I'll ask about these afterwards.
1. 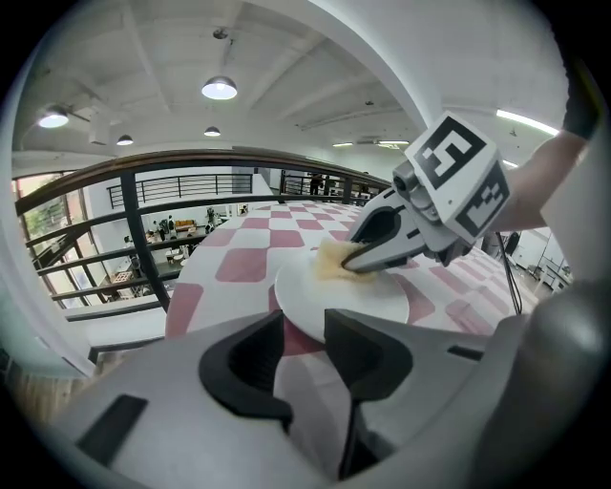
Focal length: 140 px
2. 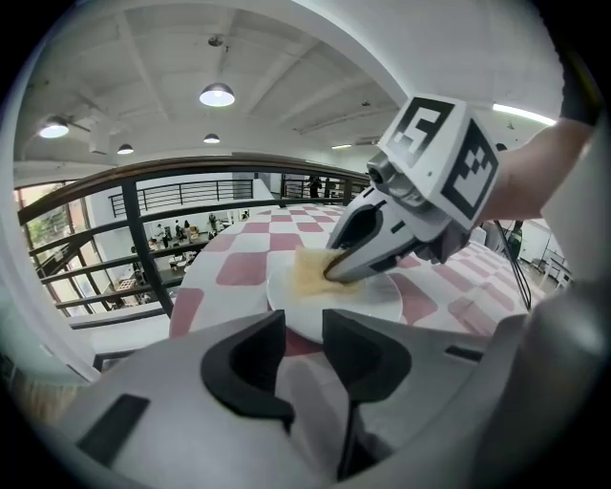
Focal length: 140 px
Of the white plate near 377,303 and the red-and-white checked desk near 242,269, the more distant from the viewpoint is the red-and-white checked desk.
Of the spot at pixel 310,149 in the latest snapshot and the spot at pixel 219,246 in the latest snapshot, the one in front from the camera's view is the spot at pixel 219,246 in the latest snapshot.
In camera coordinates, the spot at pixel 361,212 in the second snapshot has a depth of 6.0 inches.
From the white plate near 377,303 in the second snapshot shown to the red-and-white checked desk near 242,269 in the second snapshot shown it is 6.7 inches.
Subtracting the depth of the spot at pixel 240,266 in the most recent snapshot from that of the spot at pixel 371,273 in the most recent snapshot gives -2.5 inches.
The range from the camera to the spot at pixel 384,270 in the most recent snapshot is 4.9 inches.
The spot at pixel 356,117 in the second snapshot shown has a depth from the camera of 139.3 inches.
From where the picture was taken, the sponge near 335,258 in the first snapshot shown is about 7.0 inches away.
